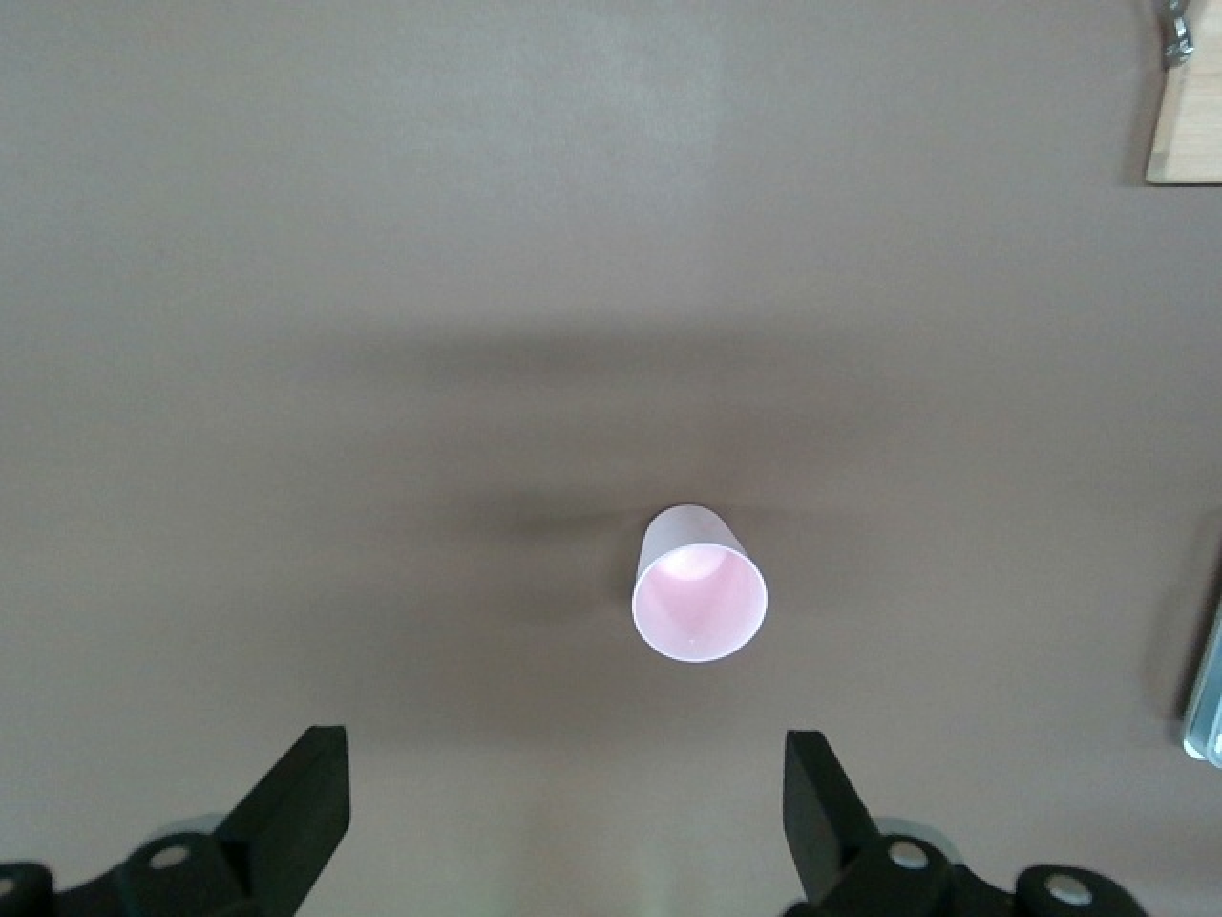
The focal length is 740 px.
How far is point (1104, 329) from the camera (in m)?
0.46
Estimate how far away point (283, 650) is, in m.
0.51
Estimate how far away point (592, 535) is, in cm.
48.8
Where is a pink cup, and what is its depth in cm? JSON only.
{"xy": [701, 593], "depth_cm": 48.0}
